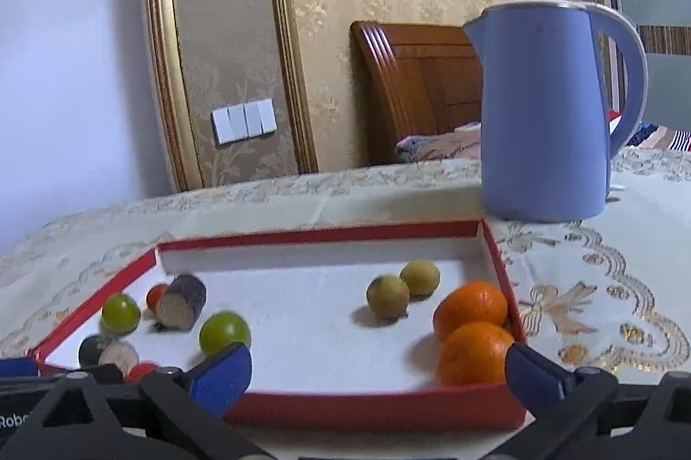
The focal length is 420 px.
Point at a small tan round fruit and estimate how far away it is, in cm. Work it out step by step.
Location: (422, 273)
Endpoints: (411, 261), (432, 293)
Size in pixels = √((432 - 411)² + (293 - 261)²) = 38 px
Physical size ≈ 2.7 cm
Distance = focal length × physical size / size in pixels = 420 × 2.7 / 38 = 29.8 cm
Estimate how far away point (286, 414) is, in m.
0.184
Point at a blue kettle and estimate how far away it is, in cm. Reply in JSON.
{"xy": [548, 148], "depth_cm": 38.3}
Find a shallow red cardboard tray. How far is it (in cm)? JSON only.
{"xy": [329, 369], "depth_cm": 23.7}
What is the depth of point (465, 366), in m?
0.183
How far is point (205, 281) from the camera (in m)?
0.362
